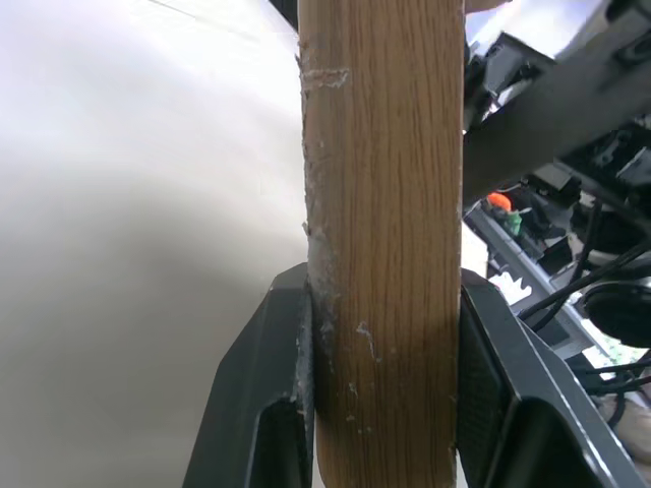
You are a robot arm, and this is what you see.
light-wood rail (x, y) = (383, 253)
